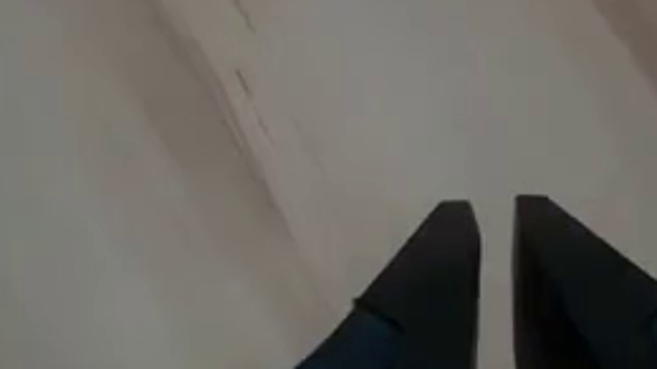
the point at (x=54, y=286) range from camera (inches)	10
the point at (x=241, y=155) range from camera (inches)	10
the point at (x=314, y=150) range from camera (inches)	10
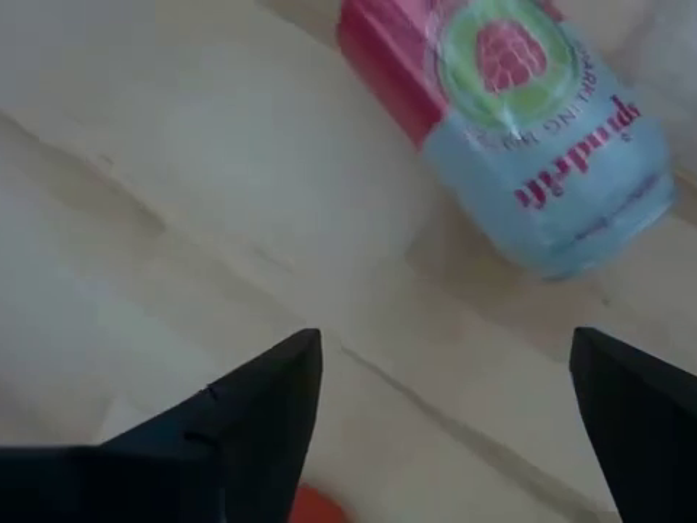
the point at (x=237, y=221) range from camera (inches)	9
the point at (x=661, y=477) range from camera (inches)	3
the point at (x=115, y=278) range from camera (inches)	10
